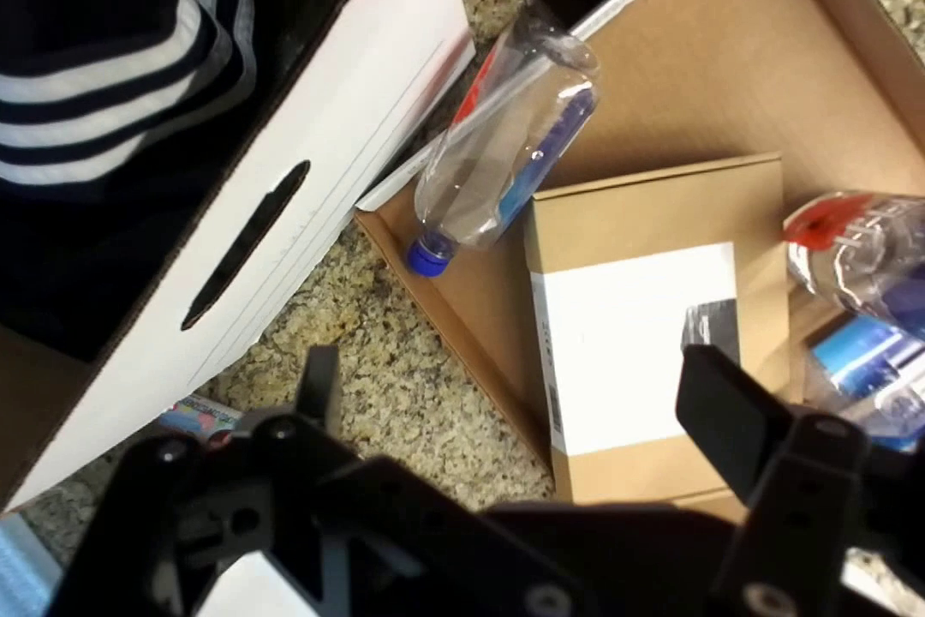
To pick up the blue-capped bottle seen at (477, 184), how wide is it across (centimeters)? Approximately 6.6 cm.
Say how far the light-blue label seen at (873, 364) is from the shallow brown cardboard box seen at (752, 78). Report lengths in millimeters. Approximately 197 mm.
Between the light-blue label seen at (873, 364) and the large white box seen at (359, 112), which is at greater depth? The light-blue label.
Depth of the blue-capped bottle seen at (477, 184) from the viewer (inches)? Approximately 15.3 in.
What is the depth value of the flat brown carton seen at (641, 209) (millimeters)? Approximately 400 mm.
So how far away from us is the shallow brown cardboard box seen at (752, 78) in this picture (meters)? Approximately 0.413 m.
